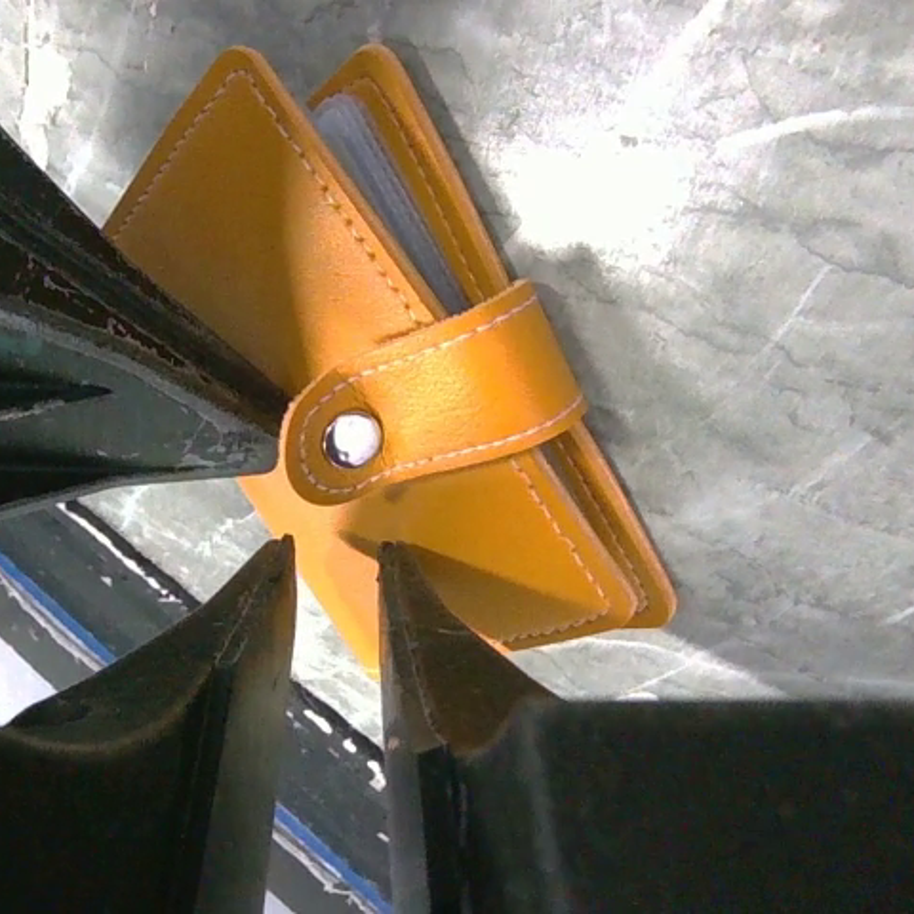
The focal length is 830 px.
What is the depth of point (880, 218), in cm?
9.6
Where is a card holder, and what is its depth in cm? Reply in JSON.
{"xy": [248, 223], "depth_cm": 13.1}
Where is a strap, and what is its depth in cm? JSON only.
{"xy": [467, 389], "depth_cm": 11.8}
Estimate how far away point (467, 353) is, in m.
0.115
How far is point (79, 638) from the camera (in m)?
0.302
